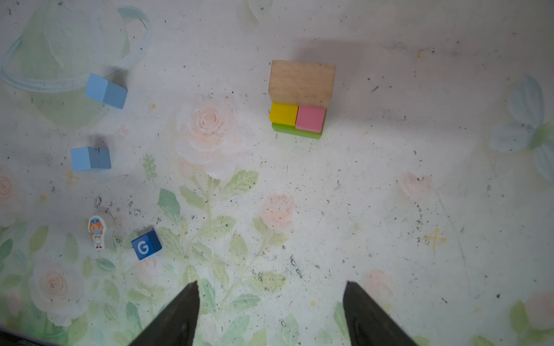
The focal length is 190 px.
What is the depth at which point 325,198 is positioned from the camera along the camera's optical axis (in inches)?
10.13

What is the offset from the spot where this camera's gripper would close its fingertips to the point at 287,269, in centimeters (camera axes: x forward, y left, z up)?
(17.5, -2.3, -6.2)

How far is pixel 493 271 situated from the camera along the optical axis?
0.235 meters

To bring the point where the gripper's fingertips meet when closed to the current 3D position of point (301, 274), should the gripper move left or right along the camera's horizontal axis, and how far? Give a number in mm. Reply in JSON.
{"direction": "right", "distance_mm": 43}

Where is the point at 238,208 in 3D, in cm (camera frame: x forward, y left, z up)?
(27.5, 4.7, -3.4)

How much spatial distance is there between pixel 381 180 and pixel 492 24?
20.1cm

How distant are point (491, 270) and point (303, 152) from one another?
265 mm

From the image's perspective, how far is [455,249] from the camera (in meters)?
0.239

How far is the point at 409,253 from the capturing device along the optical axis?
0.810 ft

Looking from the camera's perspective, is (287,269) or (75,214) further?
(75,214)

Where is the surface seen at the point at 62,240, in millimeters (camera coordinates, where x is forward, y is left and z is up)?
(319, 345, -88)

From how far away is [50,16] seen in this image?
29.9 cm

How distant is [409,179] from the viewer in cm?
24.2

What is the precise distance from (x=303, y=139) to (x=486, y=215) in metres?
0.235

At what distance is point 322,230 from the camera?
26.0 cm

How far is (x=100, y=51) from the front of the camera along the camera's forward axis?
0.291 m

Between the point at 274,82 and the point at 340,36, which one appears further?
the point at 340,36

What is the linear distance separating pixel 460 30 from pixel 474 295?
0.973 ft

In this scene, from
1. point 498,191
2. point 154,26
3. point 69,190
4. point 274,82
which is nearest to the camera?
point 274,82

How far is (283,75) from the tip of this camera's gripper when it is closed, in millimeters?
170

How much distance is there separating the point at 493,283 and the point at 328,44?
1.119 ft

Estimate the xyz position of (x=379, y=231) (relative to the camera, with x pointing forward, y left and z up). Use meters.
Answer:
(0.250, -0.139, -0.059)

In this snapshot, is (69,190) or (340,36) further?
(69,190)

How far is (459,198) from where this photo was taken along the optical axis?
23.5 cm

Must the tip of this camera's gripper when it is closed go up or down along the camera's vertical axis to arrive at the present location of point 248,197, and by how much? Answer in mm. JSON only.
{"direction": "up", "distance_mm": 31}

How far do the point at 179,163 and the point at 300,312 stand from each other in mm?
262

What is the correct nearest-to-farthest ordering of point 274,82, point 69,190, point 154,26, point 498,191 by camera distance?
1. point 274,82
2. point 498,191
3. point 154,26
4. point 69,190
